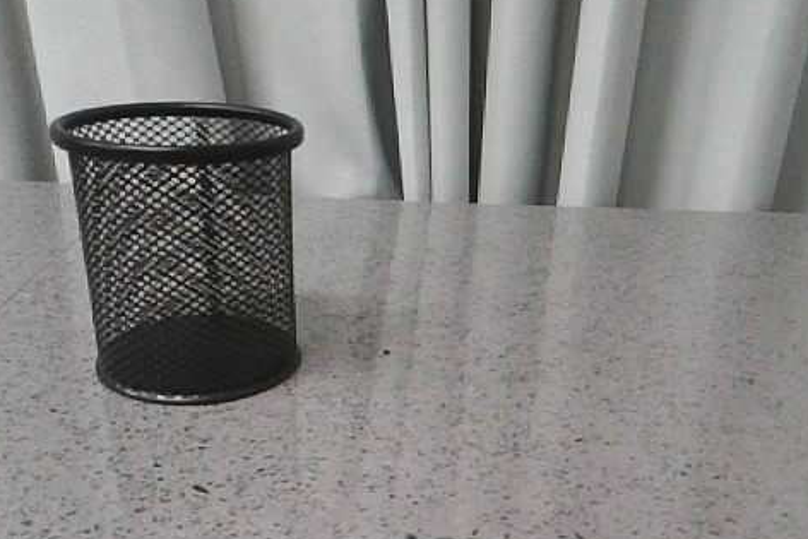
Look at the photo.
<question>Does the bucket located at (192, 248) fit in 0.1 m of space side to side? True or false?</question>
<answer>True.</answer>
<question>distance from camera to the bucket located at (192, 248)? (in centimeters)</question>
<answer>29.1</answer>
